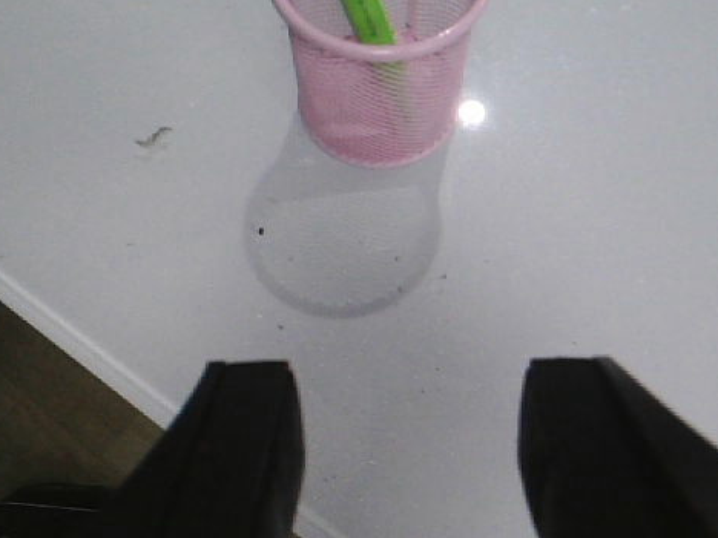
In three-dimensional space, how far apart are the holder @ (375,109) and the spot at (583,42) (cm)? Roughly is fine. Leave out the unit.
Answer: 14
distance the spot at (214,379) and the spot at (313,215)
(Unit: cm) Roughly is fine. Leave out the unit.
Answer: 25
From the camera's point of view, is the holder @ (375,109) more than 49 cm away? True or false?
Answer: false
what depth is the spot at (445,17) at
(Unit: cm) Roughly is fine. Leave out the unit.
Answer: 33
How much farther away does the spot at (148,54) sit than the spot at (329,37) (cm)? Roughly is fine. Leave out the unit.
Answer: 12
Between the spot at (214,379) and the spot at (313,215), which is nearer the lens?
Answer: spot at (214,379)
